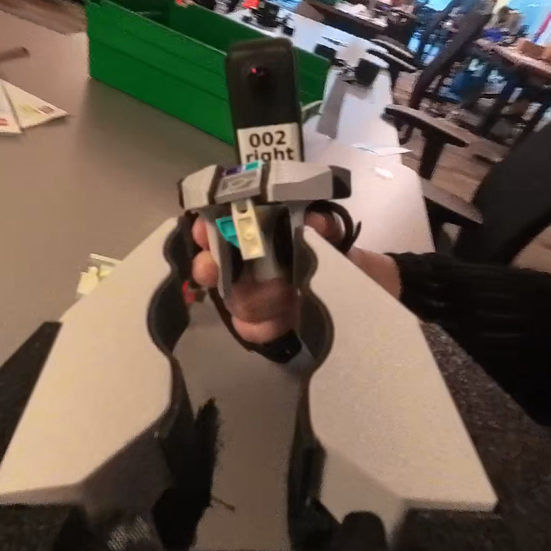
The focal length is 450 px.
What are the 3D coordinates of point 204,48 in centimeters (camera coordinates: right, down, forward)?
(-8.5, -26.2, 52.1)

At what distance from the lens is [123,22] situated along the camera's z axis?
0.544 meters

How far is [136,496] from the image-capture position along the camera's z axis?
66 mm

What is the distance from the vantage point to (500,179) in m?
1.138

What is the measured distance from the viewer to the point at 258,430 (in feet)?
0.867

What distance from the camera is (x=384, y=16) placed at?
436.4 cm

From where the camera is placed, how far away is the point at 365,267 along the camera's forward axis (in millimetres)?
331

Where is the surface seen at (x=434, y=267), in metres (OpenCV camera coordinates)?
(0.121, -0.006, 0.365)

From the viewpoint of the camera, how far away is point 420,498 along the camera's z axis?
0.212 feet

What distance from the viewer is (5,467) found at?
63mm

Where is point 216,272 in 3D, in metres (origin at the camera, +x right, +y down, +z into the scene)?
(-0.029, -0.001, 0.216)

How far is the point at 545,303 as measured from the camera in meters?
0.370
